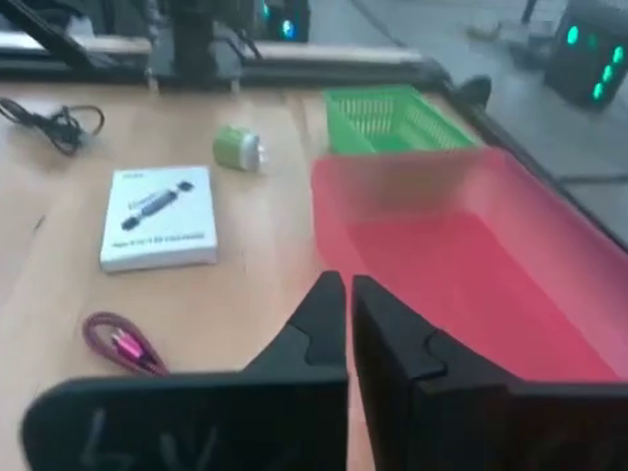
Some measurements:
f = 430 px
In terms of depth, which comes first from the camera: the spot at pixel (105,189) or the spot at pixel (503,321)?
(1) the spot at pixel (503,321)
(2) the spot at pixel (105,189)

(1)

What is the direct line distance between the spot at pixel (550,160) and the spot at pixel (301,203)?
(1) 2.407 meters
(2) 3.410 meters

(1)

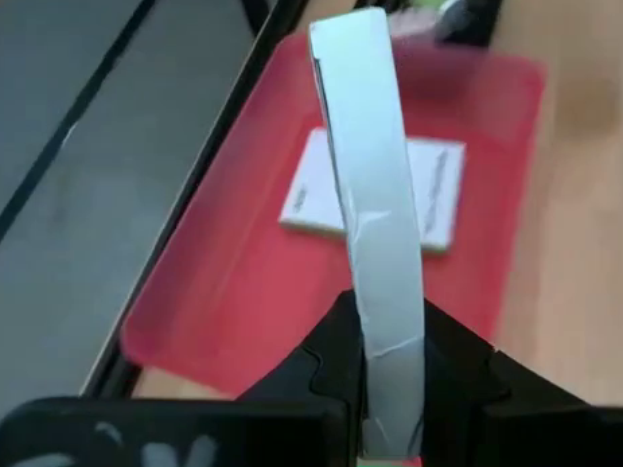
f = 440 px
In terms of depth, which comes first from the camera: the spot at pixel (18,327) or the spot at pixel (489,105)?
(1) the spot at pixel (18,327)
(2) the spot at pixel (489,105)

(2)

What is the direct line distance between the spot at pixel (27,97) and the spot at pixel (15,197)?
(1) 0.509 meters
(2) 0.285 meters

(1)

